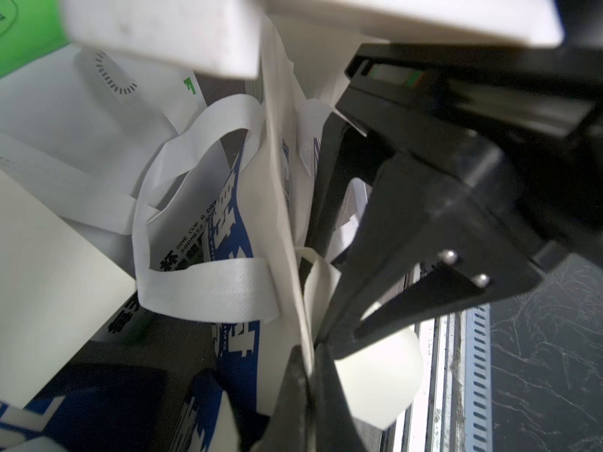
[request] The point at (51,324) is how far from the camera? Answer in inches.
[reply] 5.3 inches.
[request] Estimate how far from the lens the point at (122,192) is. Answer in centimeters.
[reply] 17.1 centimeters.
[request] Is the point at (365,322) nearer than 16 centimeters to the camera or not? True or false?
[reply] True.
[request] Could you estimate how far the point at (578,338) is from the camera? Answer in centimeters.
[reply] 38.8 centimeters.
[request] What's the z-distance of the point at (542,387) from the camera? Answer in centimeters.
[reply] 35.1 centimeters.
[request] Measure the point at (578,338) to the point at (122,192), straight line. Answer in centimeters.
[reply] 61.9 centimeters.
